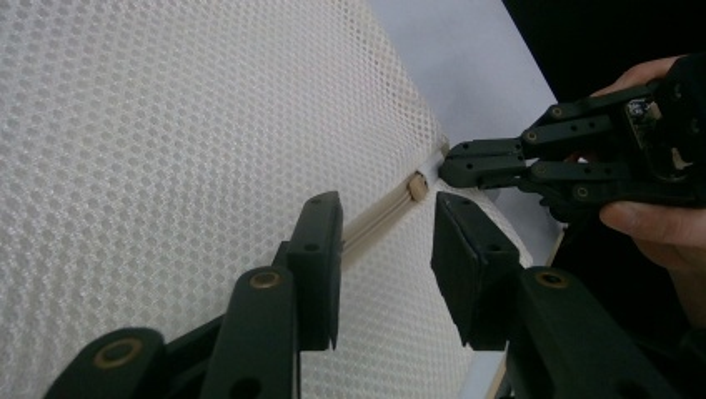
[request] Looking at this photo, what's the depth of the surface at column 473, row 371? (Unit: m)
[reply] 0.194 metres.
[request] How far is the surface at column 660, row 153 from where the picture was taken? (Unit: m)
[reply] The camera is 0.170 metres from the surface at column 660, row 153.
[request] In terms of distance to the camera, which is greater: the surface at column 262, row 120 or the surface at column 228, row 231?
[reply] The surface at column 262, row 120 lies farther out.
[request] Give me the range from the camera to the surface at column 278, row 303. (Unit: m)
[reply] 0.062 metres, roughly.
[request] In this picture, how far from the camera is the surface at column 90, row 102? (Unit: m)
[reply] That's 0.112 metres.
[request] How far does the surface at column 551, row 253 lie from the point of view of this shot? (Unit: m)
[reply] 0.281 metres or so.
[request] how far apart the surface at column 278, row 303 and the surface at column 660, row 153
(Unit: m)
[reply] That's roughly 0.195 metres.
